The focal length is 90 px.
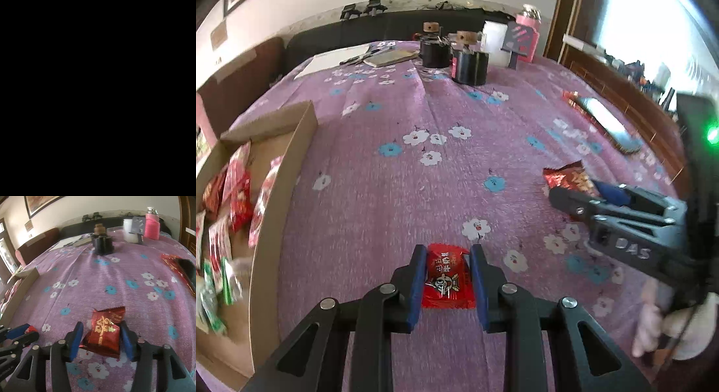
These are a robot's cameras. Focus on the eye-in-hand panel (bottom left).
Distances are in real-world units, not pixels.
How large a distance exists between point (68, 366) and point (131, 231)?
0.420 meters

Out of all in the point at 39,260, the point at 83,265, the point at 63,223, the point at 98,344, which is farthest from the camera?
the point at 63,223

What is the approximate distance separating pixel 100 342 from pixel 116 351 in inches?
0.84

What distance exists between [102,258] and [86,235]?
1.280 feet

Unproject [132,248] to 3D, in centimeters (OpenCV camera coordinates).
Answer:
(11.1, -15.2, 26.5)

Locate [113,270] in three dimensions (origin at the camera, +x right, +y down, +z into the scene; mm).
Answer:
(35, -54, 210)

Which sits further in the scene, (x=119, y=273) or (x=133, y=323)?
(x=119, y=273)

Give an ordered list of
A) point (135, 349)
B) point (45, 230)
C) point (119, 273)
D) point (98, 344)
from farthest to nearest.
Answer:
point (45, 230)
point (119, 273)
point (98, 344)
point (135, 349)

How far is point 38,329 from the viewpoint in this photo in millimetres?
141

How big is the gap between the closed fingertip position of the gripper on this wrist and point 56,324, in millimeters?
79

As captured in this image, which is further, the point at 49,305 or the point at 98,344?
the point at 49,305

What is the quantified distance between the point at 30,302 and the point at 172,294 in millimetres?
327

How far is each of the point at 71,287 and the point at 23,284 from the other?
0.575 feet

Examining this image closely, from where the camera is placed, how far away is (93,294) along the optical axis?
0.174m

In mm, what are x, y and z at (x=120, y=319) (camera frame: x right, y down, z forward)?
(28, 32, 112)

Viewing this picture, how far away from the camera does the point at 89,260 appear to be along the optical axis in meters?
0.261

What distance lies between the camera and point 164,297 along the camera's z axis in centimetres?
13.7

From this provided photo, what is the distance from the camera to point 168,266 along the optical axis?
0.185 metres

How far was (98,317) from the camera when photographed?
0.114 metres

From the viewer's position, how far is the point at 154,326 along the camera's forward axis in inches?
4.31

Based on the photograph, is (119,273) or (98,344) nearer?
(98,344)

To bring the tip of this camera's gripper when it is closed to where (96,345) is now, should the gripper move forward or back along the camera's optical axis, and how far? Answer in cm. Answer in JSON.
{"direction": "back", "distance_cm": 3.4}

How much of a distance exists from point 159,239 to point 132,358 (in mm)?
508

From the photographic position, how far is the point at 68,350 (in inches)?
2.56

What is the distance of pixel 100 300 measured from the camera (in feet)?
0.526

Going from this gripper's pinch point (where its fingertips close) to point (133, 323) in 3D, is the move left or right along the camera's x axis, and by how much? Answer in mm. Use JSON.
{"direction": "right", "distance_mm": 46}

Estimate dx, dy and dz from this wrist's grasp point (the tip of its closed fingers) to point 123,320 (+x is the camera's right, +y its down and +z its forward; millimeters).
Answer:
(33, -7, 2)
